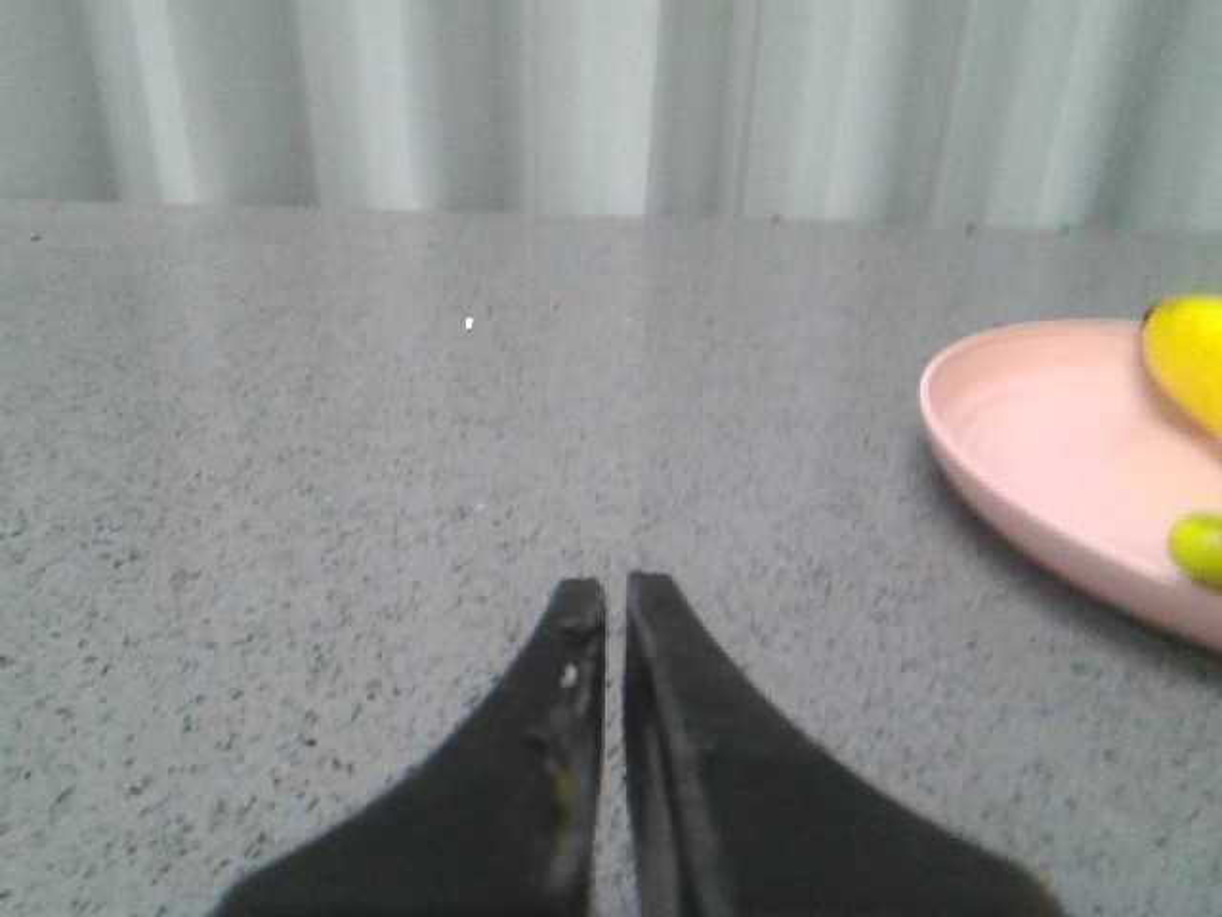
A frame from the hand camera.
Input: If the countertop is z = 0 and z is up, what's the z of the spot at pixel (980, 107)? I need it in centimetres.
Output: 8.2 cm.
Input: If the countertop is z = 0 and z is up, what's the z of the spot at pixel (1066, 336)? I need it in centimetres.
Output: 2.9 cm.
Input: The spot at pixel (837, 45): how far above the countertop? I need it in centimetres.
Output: 11.4 cm.
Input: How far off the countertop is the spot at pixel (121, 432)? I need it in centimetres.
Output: 0.0 cm.
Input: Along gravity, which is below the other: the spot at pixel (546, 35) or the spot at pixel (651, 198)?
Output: The spot at pixel (651, 198).
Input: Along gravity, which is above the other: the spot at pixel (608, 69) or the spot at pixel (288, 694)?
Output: The spot at pixel (608, 69).
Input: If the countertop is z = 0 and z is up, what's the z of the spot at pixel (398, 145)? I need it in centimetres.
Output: 4.0 cm.
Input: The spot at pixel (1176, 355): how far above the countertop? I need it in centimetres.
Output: 3.6 cm.
